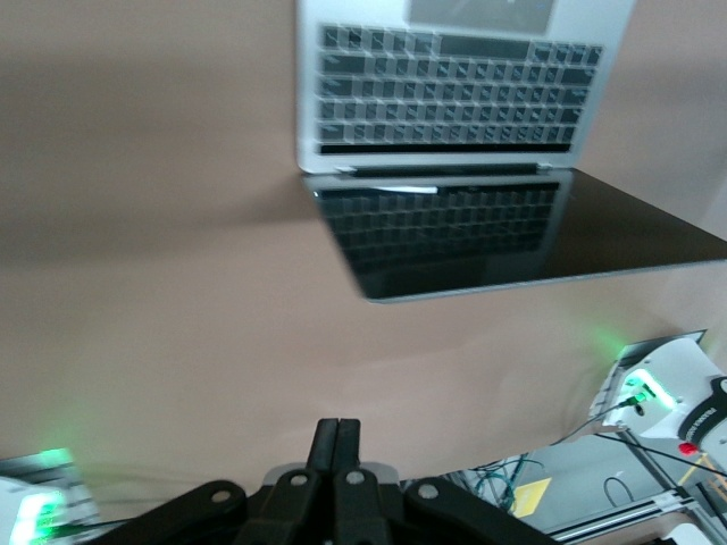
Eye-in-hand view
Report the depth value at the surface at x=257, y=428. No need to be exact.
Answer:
Measured from the camera, the surface at x=257, y=428 is 58 cm away.
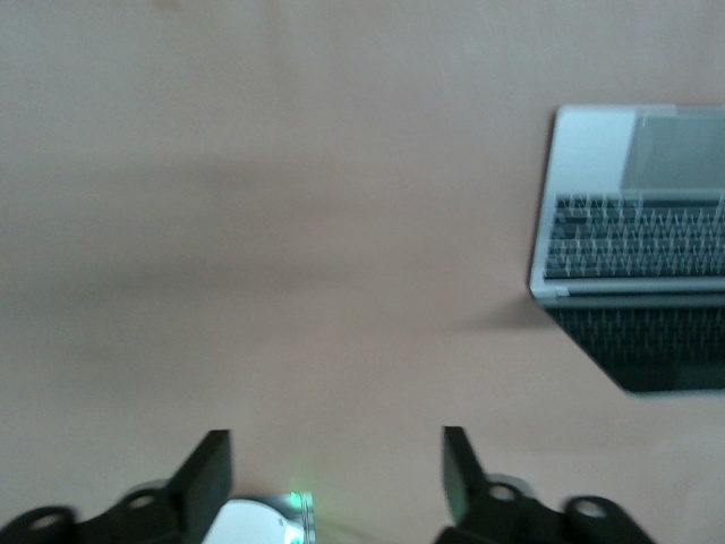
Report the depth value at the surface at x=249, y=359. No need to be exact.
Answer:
Measured from the camera, the surface at x=249, y=359 is 55 cm away.
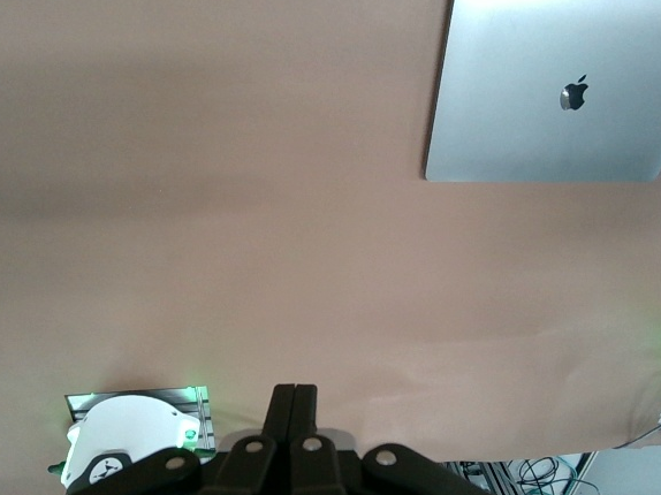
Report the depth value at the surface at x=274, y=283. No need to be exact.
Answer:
Measured from the camera, the surface at x=274, y=283 is 57 cm away.
